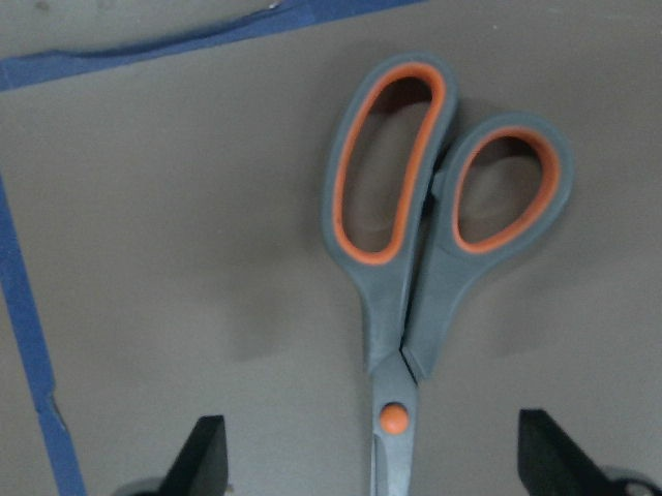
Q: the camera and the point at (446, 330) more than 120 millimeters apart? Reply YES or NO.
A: YES
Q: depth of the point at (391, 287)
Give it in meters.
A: 0.156 meters
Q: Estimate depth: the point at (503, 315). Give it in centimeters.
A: 16.9 centimeters
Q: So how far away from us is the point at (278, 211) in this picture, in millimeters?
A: 165 millimeters
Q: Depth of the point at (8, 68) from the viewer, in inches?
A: 6.2 inches
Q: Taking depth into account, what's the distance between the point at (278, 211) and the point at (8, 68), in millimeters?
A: 101 millimeters
